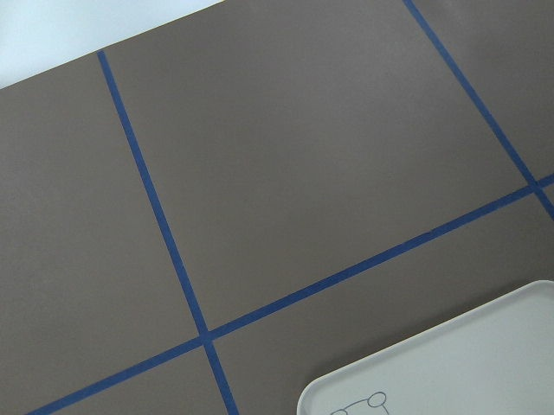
The photo places the spot at [143, 47] at a depth of 0.533 metres.
The scene depth at the spot at [338, 328] is 0.419 metres.
The photo places the spot at [321, 261] at a depth of 0.440 metres.
